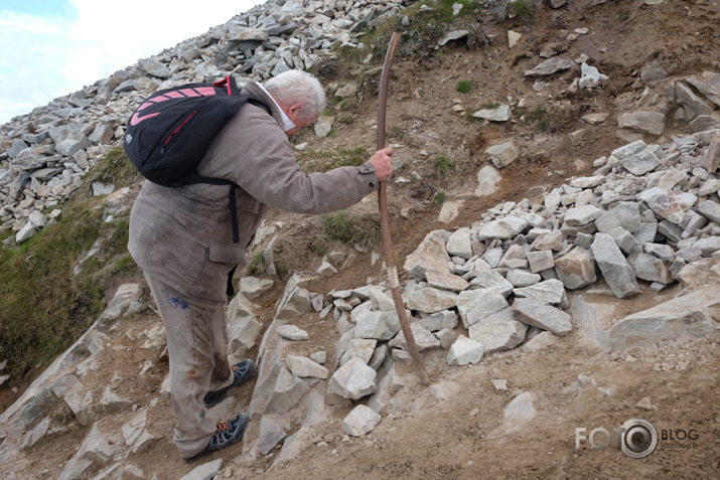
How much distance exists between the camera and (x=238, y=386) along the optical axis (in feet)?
15.5

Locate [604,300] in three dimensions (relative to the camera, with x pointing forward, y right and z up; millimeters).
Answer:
(3711, 2026, -500)

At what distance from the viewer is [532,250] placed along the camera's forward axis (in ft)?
14.4

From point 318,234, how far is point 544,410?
3.61m

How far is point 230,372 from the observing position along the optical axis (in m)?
4.59

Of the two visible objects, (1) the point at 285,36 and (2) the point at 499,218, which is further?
(1) the point at 285,36

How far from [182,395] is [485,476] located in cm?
240

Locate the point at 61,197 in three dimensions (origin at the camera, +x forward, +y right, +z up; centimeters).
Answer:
(968, -644, 91)

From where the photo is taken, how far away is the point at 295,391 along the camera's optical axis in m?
4.06

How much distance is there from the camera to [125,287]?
6723 millimetres

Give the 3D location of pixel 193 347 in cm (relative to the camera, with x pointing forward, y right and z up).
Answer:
(362, -134, -87)

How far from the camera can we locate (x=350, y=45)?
9.12m

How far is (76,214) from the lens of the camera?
858 cm

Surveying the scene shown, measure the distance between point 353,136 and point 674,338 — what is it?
17.8 feet

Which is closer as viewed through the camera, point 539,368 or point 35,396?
point 539,368

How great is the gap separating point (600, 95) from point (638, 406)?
213 inches

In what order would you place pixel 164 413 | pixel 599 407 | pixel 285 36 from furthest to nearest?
pixel 285 36, pixel 164 413, pixel 599 407

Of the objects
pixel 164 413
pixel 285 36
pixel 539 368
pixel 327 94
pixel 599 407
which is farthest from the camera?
pixel 285 36

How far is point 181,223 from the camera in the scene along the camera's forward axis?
320 centimetres

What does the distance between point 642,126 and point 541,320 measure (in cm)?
384

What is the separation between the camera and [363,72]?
8336 mm

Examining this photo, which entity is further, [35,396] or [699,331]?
[35,396]

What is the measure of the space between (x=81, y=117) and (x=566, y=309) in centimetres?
1307
